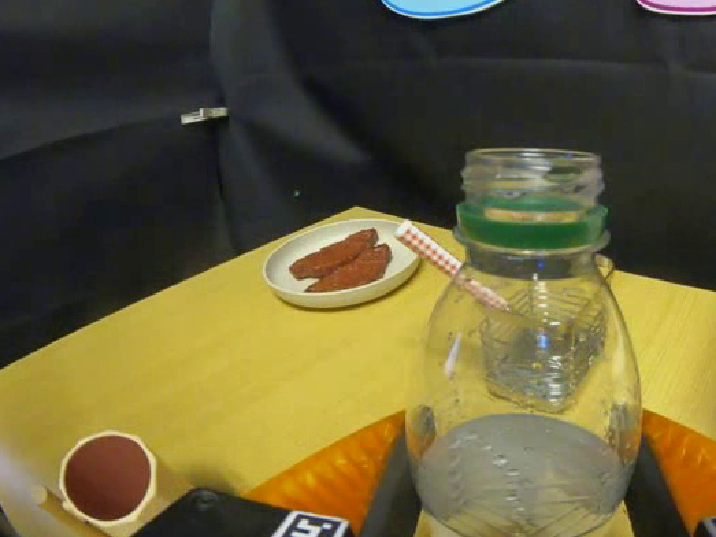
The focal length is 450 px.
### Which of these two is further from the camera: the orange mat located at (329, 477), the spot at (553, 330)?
orange mat located at (329, 477)

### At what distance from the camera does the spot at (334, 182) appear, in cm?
86.8

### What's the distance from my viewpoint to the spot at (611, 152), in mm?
425

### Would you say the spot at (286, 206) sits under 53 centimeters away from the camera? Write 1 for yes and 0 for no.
0

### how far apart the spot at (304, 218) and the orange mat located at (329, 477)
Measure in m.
0.917

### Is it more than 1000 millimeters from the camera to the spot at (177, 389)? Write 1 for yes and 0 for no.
0

